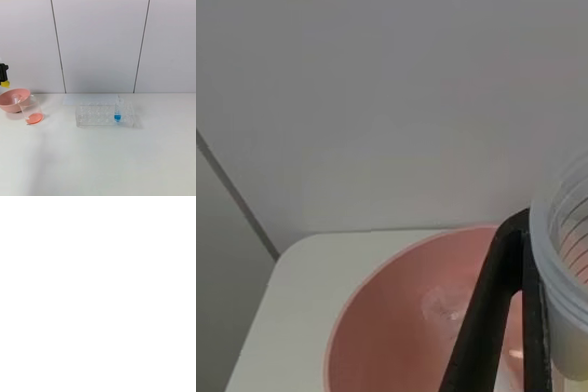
From the camera, how far is the surface at column 414, row 391?
Looks like 39.7 centimeters.
Find the distance between the surface at column 483, row 218 and the camera.
I'd estimate 48.1 centimeters.
The surface at column 244, row 162 is how far from the camera?
Roughly 49.1 centimeters.
Determine whether the surface at column 285, row 194 is positioned at a distance of less than 80 centimeters from the camera. Answer yes or no.
Yes
How far does the surface at column 340, row 243 lie from the point of view of this shot?
52.1 centimeters from the camera.
Give me the depth of the surface at column 438, row 212.
48.7 centimeters, roughly.
